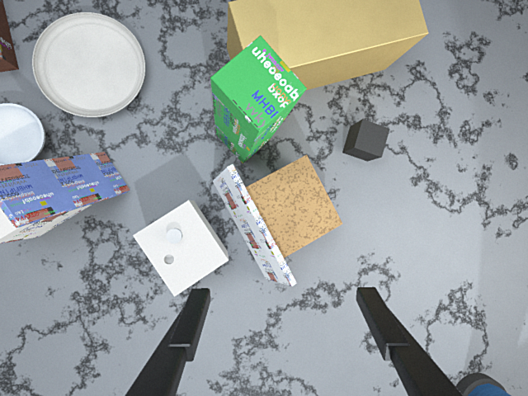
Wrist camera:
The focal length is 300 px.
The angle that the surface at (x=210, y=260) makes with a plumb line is 90°.
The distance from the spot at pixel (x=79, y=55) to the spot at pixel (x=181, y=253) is 31 centimeters.
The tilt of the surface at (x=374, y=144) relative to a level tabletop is 0°.
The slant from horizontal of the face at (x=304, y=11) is 0°.
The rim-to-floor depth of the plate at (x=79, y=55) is 1 centimeter.
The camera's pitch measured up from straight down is 8°.
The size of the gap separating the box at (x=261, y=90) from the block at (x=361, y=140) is 12 centimeters.
